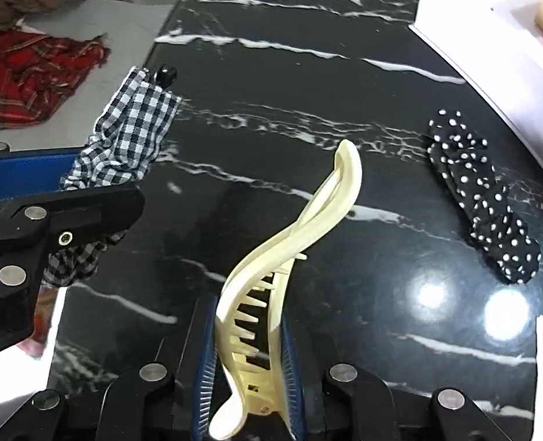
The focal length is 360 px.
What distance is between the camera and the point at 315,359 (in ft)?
0.282

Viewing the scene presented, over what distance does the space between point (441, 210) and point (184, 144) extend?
15.1 centimetres

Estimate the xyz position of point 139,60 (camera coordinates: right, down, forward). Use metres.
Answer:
(-0.243, -0.297, 0.583)

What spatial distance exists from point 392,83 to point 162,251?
0.166m

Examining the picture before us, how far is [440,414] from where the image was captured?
63 mm

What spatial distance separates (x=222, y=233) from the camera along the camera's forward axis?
19.0 cm

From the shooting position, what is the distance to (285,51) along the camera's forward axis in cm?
20.9

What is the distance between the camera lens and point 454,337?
0.517ft

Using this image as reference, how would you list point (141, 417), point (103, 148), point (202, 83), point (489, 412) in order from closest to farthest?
point (141, 417) → point (103, 148) → point (489, 412) → point (202, 83)

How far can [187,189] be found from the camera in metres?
0.200

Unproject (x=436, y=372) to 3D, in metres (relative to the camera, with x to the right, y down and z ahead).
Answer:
(0.085, 0.077, 0.155)

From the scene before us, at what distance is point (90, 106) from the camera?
1.901ft

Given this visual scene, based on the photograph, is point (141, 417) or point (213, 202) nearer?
point (141, 417)

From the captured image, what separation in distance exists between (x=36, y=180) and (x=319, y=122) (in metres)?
0.147

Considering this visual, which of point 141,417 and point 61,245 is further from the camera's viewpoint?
point 61,245

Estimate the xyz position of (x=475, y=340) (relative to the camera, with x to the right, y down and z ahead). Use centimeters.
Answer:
(10.5, 6.2, 15.5)

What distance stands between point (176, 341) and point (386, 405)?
0.187ft

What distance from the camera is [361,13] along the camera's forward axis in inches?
8.12

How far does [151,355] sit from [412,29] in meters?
0.257

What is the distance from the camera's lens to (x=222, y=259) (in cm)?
18.7

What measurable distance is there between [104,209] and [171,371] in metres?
0.062

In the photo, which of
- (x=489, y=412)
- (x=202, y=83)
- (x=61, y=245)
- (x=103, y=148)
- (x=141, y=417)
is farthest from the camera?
(x=202, y=83)

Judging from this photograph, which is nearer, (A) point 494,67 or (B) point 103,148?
(B) point 103,148
